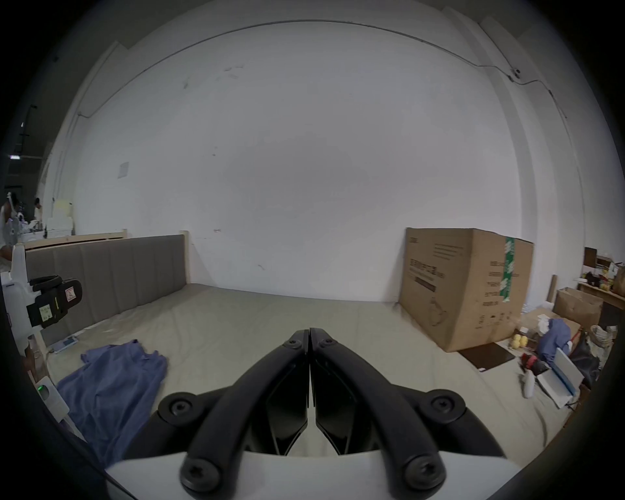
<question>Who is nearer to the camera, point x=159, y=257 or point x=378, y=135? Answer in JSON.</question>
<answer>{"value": "point x=159, y=257"}</answer>
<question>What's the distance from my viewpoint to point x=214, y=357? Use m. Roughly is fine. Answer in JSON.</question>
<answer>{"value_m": 0.48}</answer>
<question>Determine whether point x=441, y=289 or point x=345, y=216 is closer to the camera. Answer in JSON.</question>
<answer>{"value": "point x=441, y=289"}</answer>
